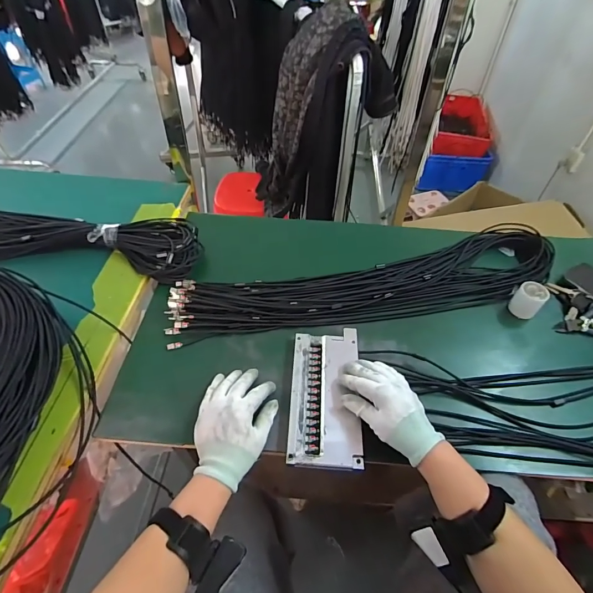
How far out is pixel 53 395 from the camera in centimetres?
50.7

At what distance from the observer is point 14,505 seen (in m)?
0.42

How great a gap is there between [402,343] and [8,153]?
7.595ft

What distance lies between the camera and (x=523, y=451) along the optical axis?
499 millimetres

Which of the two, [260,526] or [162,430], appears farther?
[260,526]

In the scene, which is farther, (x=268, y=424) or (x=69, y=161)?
(x=69, y=161)

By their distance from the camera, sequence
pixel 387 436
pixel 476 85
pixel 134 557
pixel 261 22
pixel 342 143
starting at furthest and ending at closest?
pixel 476 85
pixel 261 22
pixel 342 143
pixel 387 436
pixel 134 557

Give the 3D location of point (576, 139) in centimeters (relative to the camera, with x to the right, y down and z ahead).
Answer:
(111.7, -62.5, 145.1)

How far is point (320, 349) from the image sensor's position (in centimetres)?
58.1

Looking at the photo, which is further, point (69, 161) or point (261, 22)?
point (69, 161)

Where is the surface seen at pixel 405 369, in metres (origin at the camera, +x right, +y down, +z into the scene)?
(0.173, 0.115, 0.574)

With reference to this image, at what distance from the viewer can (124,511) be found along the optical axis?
812 millimetres

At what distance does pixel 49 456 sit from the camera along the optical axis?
0.46m

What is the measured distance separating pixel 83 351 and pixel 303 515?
2.848 ft

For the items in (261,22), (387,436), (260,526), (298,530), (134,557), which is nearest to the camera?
(134,557)

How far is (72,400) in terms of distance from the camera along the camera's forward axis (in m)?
0.51

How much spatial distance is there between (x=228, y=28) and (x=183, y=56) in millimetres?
183

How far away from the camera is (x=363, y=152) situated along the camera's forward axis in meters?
2.16

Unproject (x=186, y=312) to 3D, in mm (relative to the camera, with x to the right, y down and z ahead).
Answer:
(-185, 28, 611)

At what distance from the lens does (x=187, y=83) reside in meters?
1.80

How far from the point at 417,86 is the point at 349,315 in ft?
2.63

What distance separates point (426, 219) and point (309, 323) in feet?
4.22

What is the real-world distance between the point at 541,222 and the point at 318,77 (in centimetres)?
105.1
